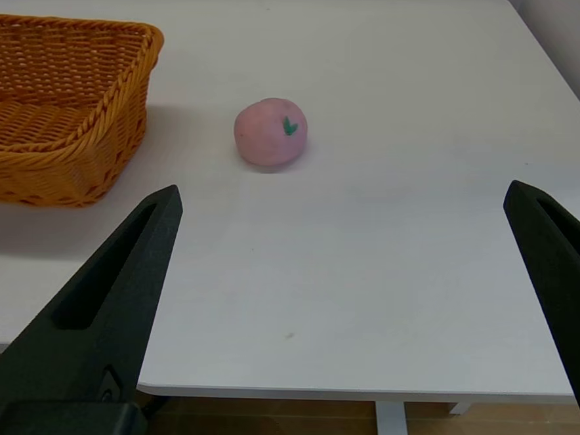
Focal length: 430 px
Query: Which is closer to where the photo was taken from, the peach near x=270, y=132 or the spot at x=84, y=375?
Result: the spot at x=84, y=375
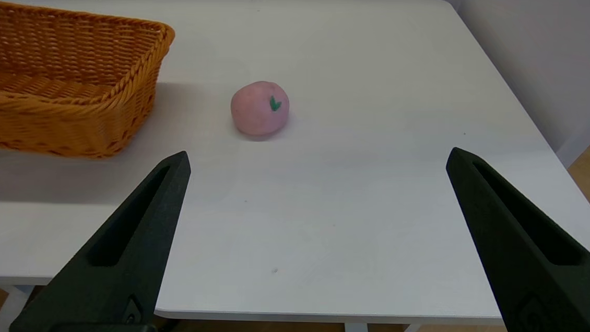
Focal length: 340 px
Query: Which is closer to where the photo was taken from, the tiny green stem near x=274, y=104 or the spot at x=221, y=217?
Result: the spot at x=221, y=217
